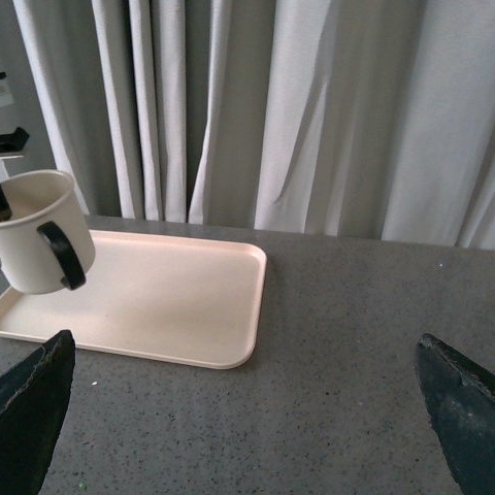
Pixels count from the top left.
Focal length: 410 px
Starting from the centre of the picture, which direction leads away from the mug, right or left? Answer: right
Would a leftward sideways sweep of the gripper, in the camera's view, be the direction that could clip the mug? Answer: yes
